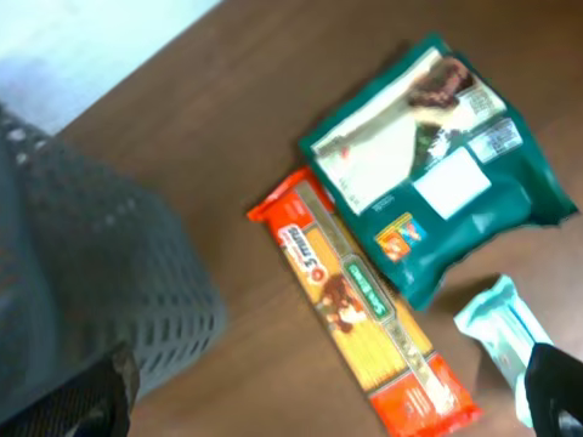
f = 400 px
For a two-finger grasp, how wide is the teal packet near (429, 164)?

Approximately 18.8 centimeters.

Compute the depth of the teal packet near (429, 164) in camera coordinates.

Approximately 38.6 centimeters.

